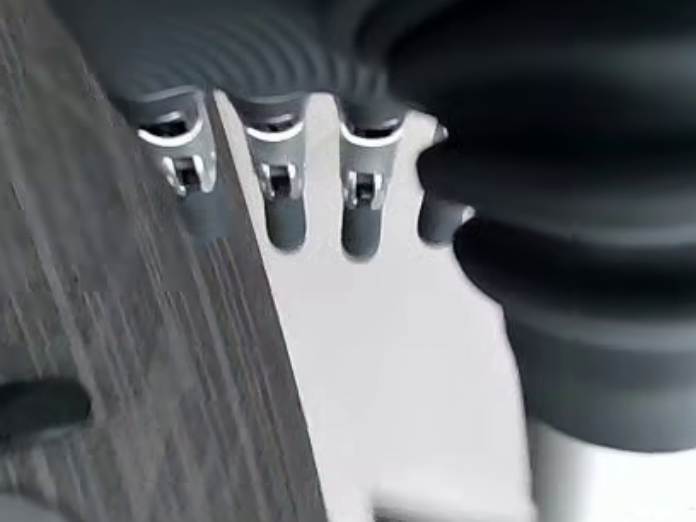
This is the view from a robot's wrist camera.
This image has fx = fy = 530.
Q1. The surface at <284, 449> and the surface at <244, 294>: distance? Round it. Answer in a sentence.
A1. The vector from the surface at <284, 449> to the surface at <244, 294> has a length of 0.22 m.

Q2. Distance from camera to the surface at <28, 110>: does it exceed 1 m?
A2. no

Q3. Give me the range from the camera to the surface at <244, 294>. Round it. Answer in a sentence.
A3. The range from the camera to the surface at <244, 294> is 0.73 m.

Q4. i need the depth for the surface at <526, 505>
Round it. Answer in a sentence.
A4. The surface at <526, 505> lies at roughly 0.48 m from the camera.

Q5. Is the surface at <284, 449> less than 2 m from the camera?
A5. yes

